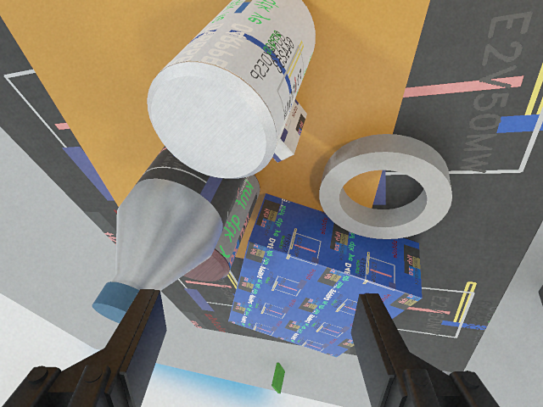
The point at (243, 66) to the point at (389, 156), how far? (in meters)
0.160 meters
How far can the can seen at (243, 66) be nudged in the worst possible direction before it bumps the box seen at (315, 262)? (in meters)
0.137 meters
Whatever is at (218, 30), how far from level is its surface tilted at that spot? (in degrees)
90 deg
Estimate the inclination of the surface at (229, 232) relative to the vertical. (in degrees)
0 deg
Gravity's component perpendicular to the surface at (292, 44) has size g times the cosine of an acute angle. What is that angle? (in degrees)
90 deg
